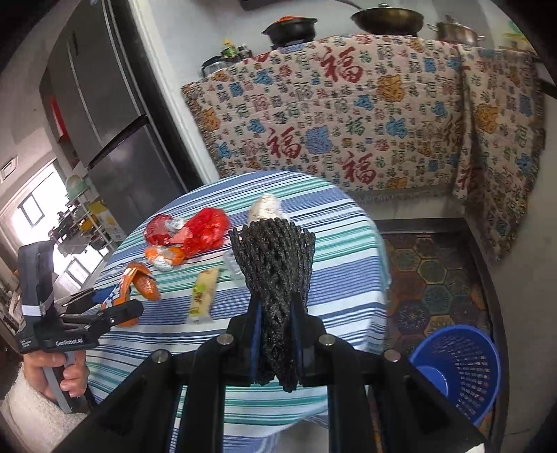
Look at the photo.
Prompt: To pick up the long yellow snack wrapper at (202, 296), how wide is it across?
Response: about 3.6cm

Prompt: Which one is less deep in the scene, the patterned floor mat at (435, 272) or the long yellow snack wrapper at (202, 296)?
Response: the long yellow snack wrapper

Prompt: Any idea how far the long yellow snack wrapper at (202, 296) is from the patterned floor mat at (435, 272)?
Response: about 91.6cm

